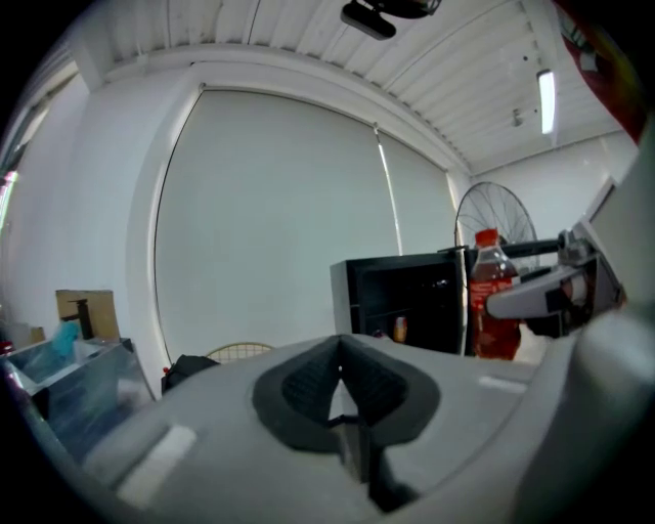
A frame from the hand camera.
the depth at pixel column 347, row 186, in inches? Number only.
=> 45.3
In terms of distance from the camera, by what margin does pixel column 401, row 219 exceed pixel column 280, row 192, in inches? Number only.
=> 18.9
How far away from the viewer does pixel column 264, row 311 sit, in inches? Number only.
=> 32.9
